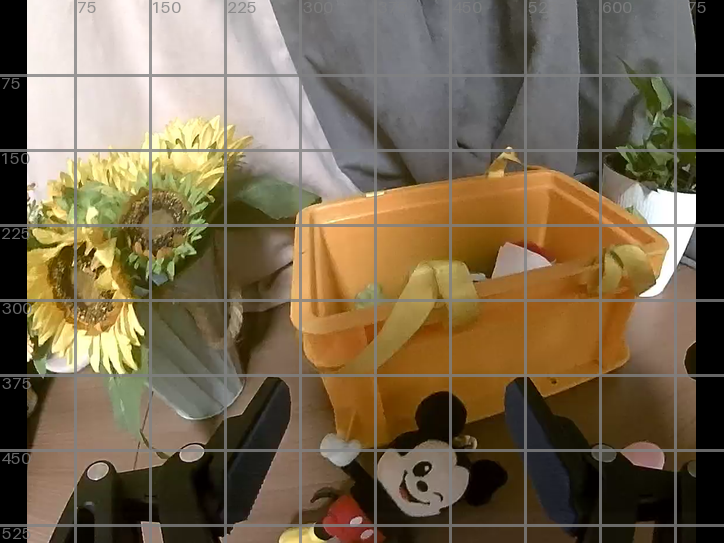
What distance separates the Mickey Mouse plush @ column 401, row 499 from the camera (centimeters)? 18.9
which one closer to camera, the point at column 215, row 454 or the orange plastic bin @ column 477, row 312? point at column 215, row 454
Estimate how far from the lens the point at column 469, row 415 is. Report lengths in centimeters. 25.7
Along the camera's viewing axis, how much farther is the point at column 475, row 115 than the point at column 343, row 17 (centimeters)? 8.8
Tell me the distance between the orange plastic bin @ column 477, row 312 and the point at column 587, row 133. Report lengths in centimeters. 40.7
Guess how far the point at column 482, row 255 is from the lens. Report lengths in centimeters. 37.6
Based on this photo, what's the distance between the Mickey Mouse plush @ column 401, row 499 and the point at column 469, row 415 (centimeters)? 9.6
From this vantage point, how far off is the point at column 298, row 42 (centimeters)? 34.2
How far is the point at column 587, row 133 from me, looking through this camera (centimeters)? 41.2
